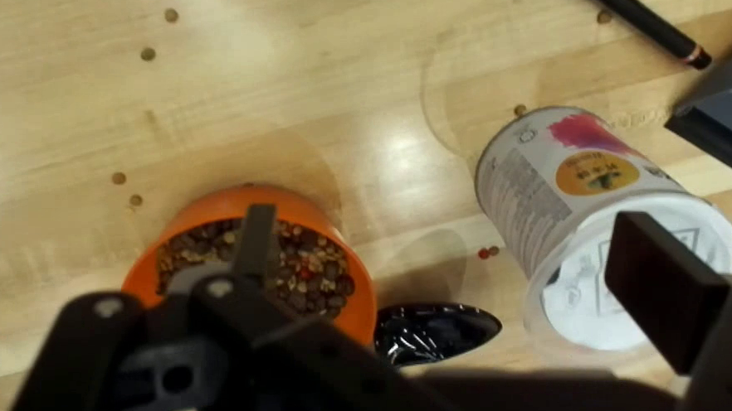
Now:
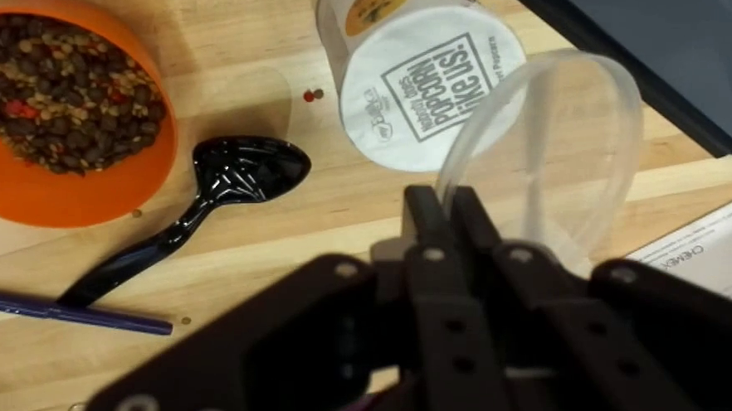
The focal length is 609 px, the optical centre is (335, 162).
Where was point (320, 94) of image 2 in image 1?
[495, 250]
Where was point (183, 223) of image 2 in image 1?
hidden
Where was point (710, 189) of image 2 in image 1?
out of view
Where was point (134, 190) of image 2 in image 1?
hidden
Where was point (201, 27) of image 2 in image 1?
[382, 199]
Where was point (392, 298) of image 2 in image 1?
on the gripper
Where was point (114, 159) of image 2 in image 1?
hidden
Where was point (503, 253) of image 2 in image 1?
on the gripper
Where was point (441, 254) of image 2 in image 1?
on the gripper
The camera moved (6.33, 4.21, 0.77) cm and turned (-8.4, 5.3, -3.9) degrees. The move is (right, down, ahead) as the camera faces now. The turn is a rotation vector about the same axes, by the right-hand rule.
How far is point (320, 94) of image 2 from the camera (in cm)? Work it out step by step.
In image 1: (495, 250)
Lens distortion: small
Without the rotation = (495, 250) rotated by (8.4, -5.3, 3.9) degrees = (431, 168)
Parallax in x = 431 - 320 = 111 px
Pixels from centre = 431 - 335 = 96 px
Depth = (focal length * move right - pixels from centre * move ahead) / parallax = (609 * 6.33 - 96 * 0.77) / 111 = (3854.97 - 73.92) / 111 = 3781.05 / 111 = 34.1 cm
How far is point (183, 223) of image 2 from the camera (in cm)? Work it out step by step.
In image 1: hidden, so can't triangulate
Depth by eye ≈ 36.1 cm
